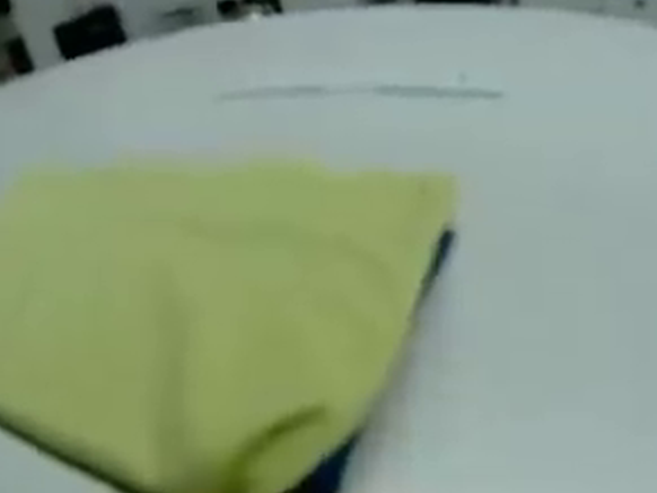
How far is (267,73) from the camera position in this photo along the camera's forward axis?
54.9 centimetres

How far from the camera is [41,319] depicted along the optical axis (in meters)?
0.21

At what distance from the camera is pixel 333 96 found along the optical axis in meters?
0.44

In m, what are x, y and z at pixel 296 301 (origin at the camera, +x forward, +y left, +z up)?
(0.167, 0.011, -0.020)

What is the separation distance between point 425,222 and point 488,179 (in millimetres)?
79

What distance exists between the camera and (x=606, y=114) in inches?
13.73

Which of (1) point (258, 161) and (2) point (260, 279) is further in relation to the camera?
(1) point (258, 161)

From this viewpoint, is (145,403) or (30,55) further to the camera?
(30,55)

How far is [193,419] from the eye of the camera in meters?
0.12

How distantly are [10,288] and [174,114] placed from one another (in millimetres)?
293

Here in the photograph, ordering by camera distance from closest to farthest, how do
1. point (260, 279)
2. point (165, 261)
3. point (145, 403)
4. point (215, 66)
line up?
point (145, 403), point (260, 279), point (165, 261), point (215, 66)

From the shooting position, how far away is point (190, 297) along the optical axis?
0.19m

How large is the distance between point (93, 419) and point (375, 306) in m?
0.11

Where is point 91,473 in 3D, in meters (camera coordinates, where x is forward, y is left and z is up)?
(0.138, 0.081, -0.080)

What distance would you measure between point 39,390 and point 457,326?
0.18 metres

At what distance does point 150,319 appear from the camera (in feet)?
0.64

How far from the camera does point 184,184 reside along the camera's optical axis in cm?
30.4

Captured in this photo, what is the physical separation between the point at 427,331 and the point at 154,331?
112 mm

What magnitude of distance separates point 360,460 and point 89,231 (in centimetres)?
22.6

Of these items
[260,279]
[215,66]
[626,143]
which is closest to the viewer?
[260,279]

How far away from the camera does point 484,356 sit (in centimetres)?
16.8

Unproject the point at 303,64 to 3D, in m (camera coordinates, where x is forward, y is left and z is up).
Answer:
(0.567, 0.024, 0.228)

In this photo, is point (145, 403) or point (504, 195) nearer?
point (145, 403)
